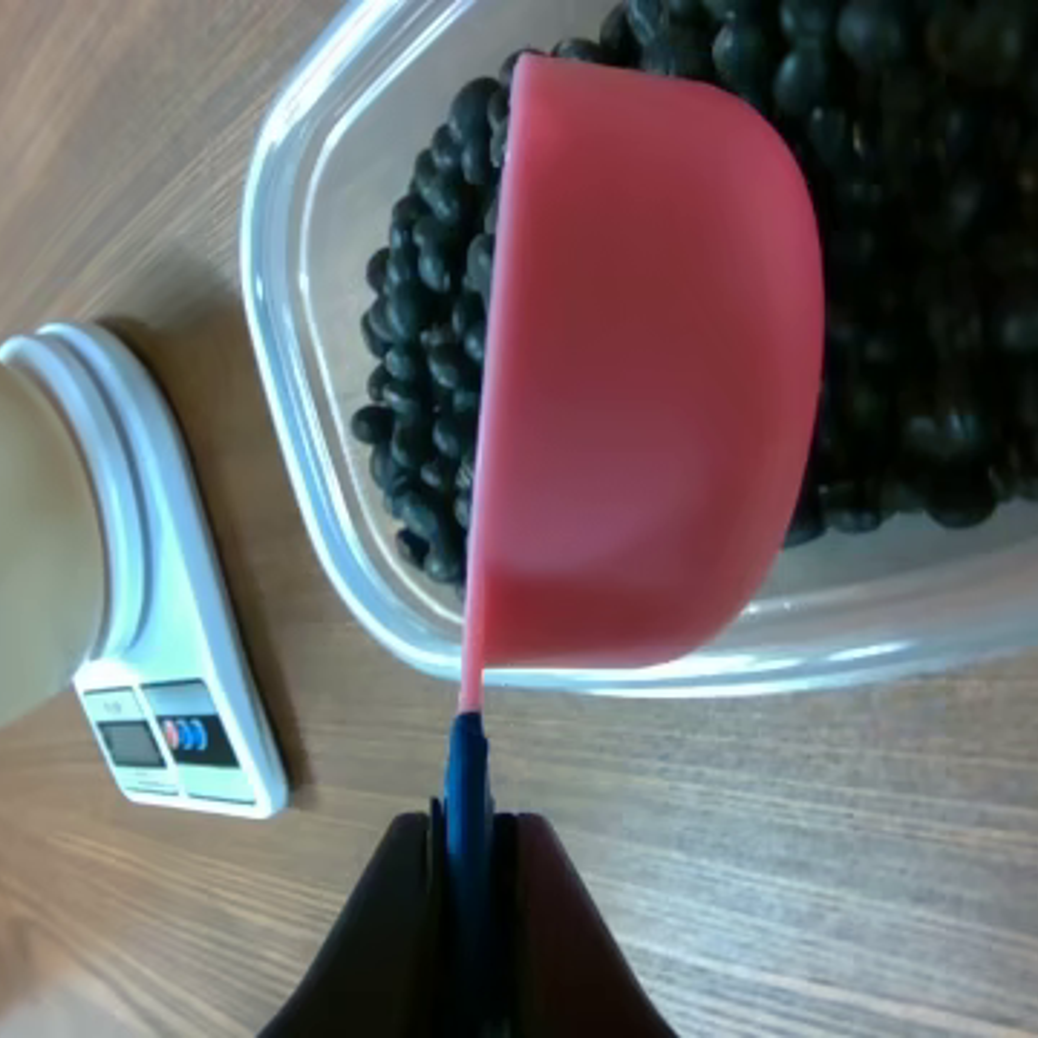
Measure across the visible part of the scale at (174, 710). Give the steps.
Real size: about 21.3 cm
Edges: (54, 323), (203, 808)
Size in pixels = sqrt((203 - 54)^2 + (808 - 323)^2) = 507 px
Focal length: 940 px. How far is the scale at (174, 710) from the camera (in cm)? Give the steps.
Distance from the camera = focal length * real size / size in pixels = 940 * 21.3 / 507 = 39.5 cm
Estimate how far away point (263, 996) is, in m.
0.446
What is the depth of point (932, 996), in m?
0.197
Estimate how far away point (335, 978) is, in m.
0.062
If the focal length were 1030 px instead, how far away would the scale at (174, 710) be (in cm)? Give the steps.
Distance from the camera = focal length * real size / size in pixels = 1030 * 21.3 / 507 = 43.3 cm
